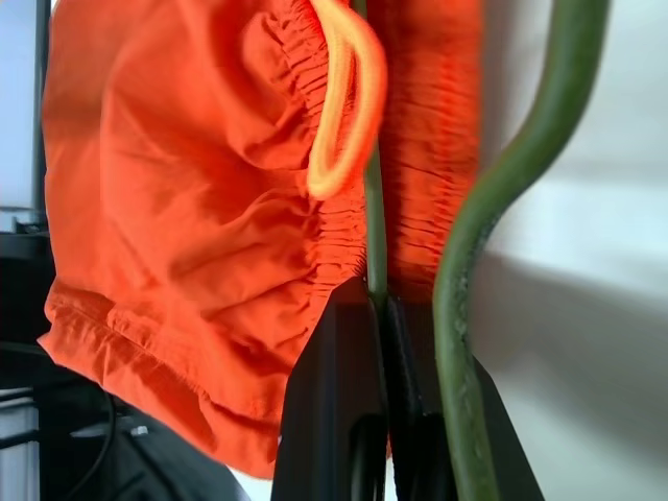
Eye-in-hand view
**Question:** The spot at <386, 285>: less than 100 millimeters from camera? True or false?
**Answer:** true

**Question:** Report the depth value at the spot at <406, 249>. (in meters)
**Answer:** 0.085 meters

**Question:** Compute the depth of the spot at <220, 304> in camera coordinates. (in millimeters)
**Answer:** 117 millimeters

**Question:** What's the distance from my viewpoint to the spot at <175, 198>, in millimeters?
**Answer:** 125 millimeters

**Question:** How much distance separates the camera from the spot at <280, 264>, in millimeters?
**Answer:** 109 millimeters

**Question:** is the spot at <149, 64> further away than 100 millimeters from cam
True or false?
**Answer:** true

